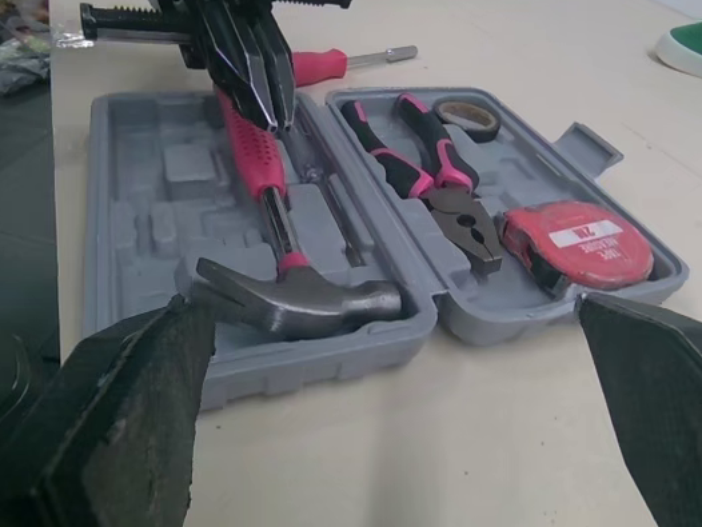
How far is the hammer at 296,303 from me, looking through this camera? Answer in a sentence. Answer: That's 7 inches.
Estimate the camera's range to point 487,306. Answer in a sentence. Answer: Point 487,306 sits about 8 inches away.
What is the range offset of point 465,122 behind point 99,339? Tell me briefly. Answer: Close to 10 inches.
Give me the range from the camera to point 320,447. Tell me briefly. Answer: Looks like 7 inches.
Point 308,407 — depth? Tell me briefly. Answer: About 7 inches from the camera.
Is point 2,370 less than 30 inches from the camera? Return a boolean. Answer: True
